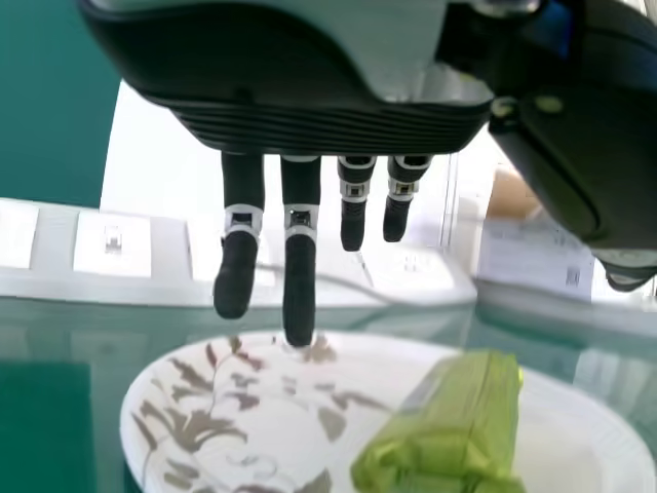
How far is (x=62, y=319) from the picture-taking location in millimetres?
270

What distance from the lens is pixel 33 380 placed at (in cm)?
17.3

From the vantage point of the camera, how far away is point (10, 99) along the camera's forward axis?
333 mm

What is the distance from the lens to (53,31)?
0.358 metres

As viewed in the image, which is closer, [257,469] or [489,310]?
[257,469]

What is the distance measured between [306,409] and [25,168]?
37.7cm

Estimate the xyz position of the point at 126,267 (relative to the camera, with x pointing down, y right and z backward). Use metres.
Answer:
(0.031, -0.201, -0.356)

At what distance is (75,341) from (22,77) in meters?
0.314

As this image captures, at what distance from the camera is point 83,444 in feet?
0.453

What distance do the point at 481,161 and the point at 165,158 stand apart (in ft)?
2.111

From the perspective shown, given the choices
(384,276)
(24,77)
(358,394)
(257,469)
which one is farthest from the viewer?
(384,276)

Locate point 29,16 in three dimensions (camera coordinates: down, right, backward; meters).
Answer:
(-0.251, -0.351, -0.337)

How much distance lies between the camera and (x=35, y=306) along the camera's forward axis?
0.929 feet

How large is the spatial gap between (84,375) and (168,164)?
0.995 ft

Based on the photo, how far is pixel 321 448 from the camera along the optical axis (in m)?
0.166

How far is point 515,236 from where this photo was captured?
67.7 cm

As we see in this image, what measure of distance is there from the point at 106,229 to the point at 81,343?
0.161 meters

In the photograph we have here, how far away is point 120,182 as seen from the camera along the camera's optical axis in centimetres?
41.0

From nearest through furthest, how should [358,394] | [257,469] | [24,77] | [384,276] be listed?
[257,469], [358,394], [24,77], [384,276]

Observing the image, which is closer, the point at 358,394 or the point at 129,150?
the point at 358,394

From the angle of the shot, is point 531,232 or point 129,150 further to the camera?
point 531,232

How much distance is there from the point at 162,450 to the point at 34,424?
0.066 meters

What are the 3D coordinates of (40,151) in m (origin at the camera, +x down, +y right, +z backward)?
(-0.090, -0.315, -0.355)
